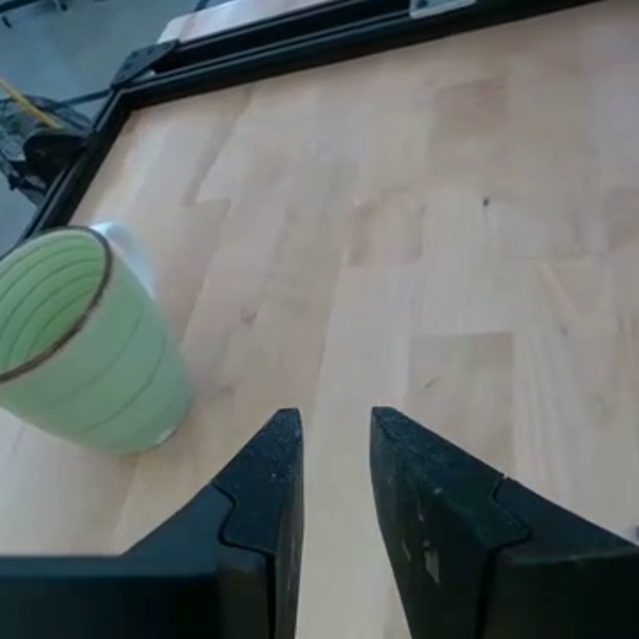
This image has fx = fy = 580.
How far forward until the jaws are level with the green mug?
11.4 cm
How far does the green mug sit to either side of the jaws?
left by 9.6 cm
